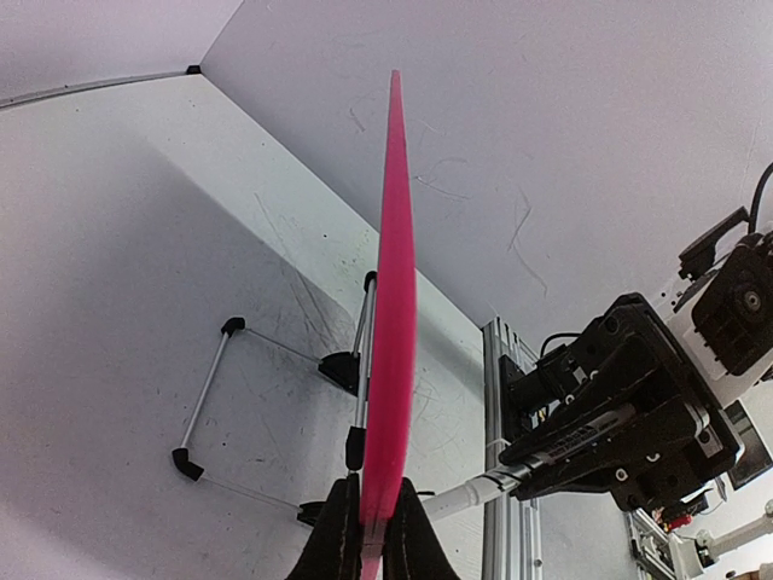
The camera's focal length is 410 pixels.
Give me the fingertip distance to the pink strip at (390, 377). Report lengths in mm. About 51 mm.
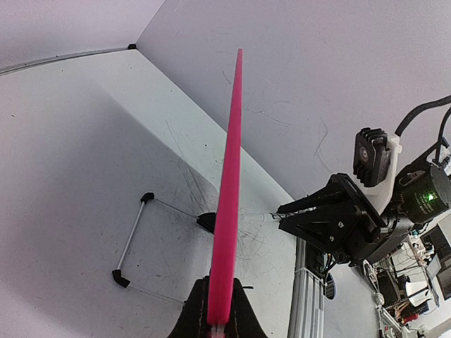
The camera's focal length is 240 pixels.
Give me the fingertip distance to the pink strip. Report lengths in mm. About 36 mm.
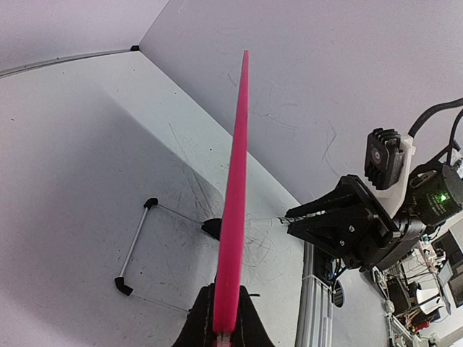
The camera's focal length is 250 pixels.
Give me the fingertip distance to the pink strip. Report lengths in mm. About 35 mm.
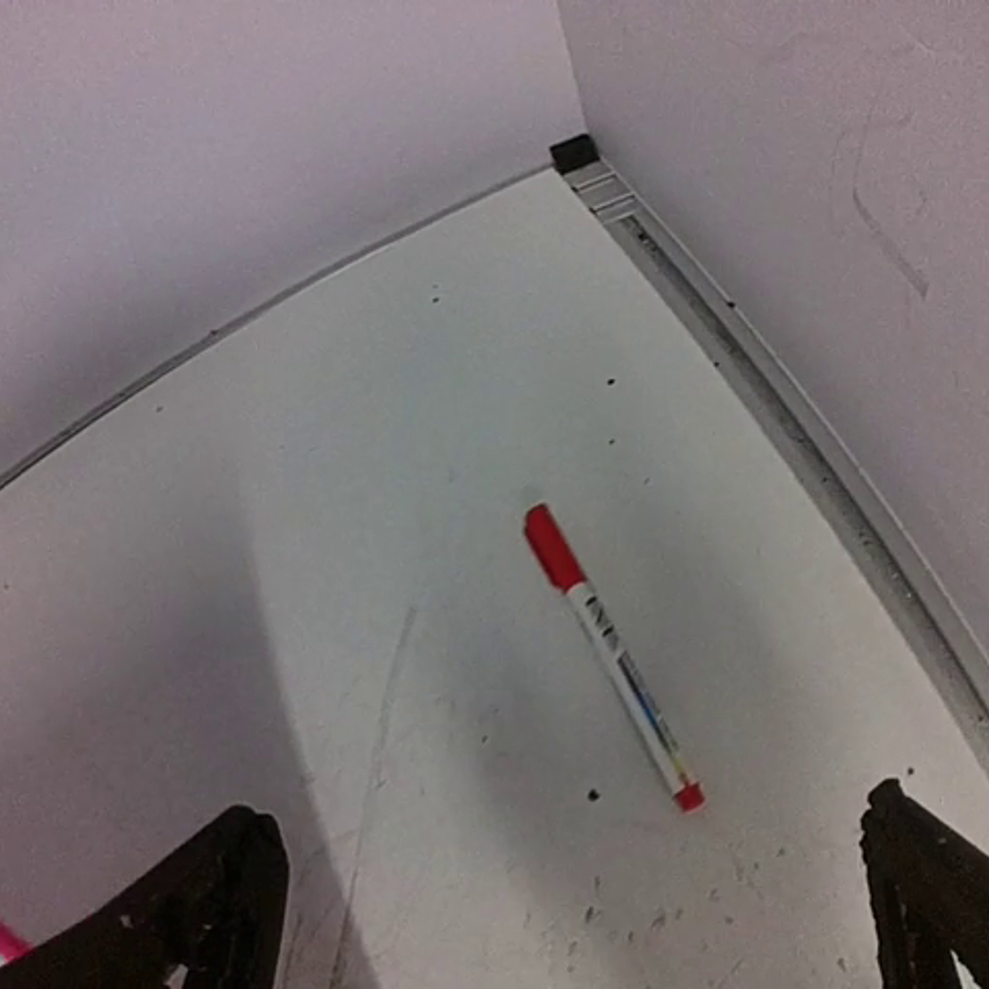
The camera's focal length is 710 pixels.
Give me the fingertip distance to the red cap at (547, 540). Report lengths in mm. About 214 mm.
